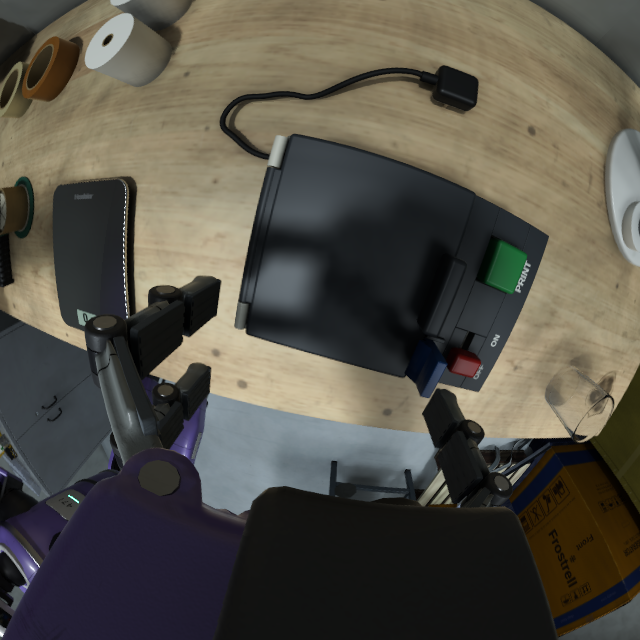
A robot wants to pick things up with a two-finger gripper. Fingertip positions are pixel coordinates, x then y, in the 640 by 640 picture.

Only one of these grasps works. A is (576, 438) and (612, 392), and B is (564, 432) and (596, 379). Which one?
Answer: B

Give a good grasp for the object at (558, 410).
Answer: [[562, 431], [603, 383]]

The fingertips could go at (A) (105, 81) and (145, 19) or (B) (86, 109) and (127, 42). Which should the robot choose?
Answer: A

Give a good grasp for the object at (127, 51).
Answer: [[101, 81], [150, 19]]

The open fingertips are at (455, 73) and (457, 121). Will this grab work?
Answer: No

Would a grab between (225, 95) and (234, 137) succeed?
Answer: No

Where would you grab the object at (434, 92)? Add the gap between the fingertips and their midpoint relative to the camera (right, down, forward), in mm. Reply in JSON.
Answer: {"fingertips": [[342, 76], [347, 103]], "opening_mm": 31, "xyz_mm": [24, -219, 203]}

